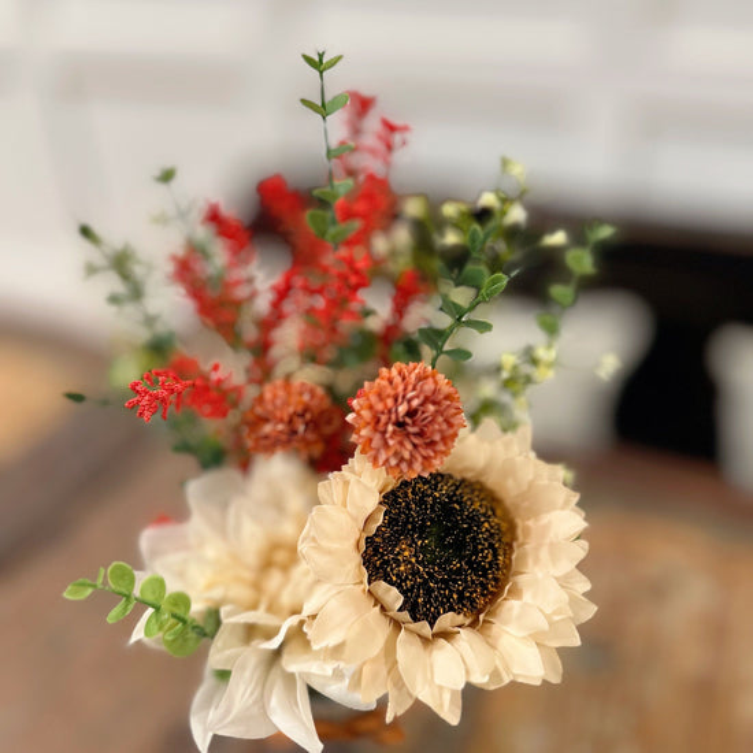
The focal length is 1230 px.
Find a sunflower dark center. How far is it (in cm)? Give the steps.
Position in the image: (441, 546)
Endpoints: (367, 538), (511, 553)
Size in pixels = √((511 − 367)² + (553 − 538)²) = 145 px
True size ≈ 5.8 cm
Depth = focal length × true size ÷ size in pixels = 1230 × 5.8 ÷ 145 = 49.2 cm
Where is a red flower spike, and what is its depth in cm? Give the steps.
Position in the image: (219, 275)
Endpoints: (217, 204), (227, 342)
Size in pixels = √((227 − 217)² + (342 − 204)²) = 138 px
True size ≈ 6.5 cm
Depth = focal length × true size ÷ size in pixels = 1230 × 6.5 ÷ 138 = 57.9 cm
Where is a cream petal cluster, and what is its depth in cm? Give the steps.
Position in the image: (452, 637)
Endpoints: (310, 637), (583, 527)
Size in pixels = √((583 − 310)² + (637 − 527)²) = 294 px
True size ≈ 11.6 cm
Depth = focal length × true size ÷ size in pixels = 1230 × 11.6 ÷ 294 = 48.5 cm
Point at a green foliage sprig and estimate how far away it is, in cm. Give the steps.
Position in the image: (333, 188)
Endpoints: (323, 52), (336, 247)
Size in pixels = √((336 − 323)² + (247 − 52)²) = 195 px
True size ≈ 8.4 cm
Depth = focal length × true size ÷ size in pixels = 1230 × 8.4 ÷ 195 = 53.0 cm
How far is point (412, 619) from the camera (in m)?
0.491
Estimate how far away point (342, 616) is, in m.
0.476
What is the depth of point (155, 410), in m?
0.462
